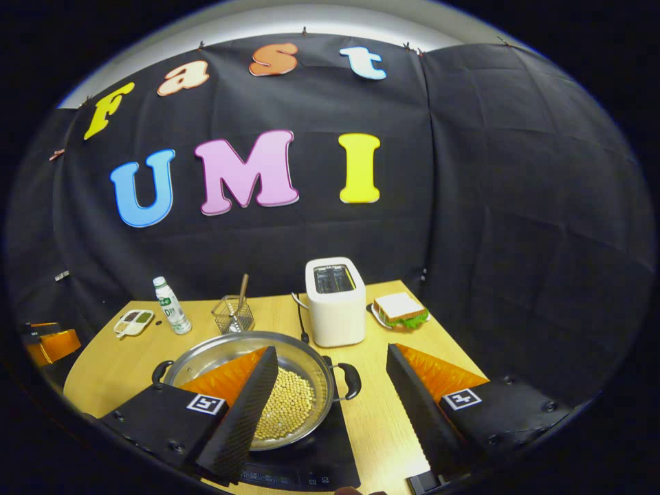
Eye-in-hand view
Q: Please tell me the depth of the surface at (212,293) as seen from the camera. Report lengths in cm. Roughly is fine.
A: 84 cm
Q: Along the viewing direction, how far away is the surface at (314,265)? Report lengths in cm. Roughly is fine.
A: 61 cm
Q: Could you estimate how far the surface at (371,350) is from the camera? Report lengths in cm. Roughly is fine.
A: 45 cm
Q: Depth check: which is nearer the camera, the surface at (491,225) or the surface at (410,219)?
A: the surface at (491,225)
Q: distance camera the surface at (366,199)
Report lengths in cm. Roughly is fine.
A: 85 cm
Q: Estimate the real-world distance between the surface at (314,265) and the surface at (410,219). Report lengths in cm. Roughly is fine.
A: 53 cm
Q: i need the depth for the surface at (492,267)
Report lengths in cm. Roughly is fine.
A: 71 cm
